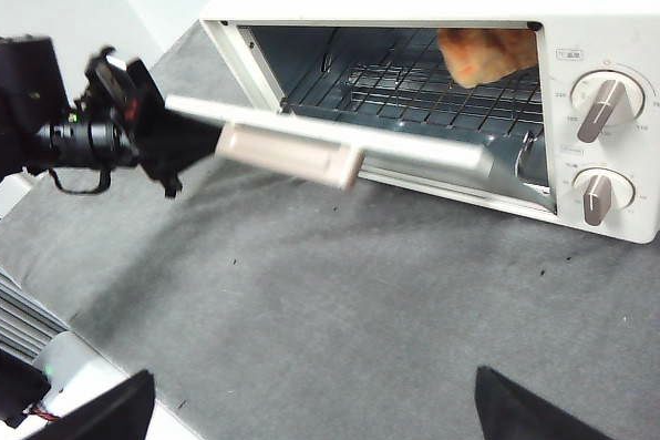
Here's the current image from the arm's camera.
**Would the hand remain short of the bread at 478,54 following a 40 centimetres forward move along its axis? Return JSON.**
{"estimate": false}

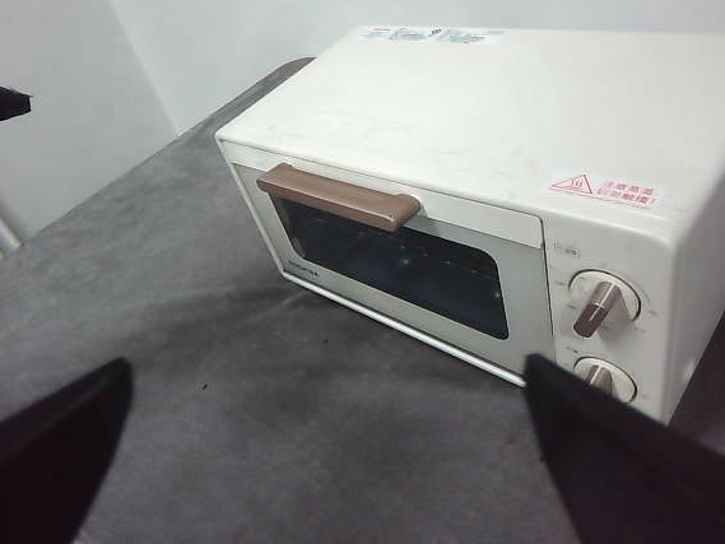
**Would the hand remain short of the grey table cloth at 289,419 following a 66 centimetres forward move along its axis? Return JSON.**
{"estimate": false}

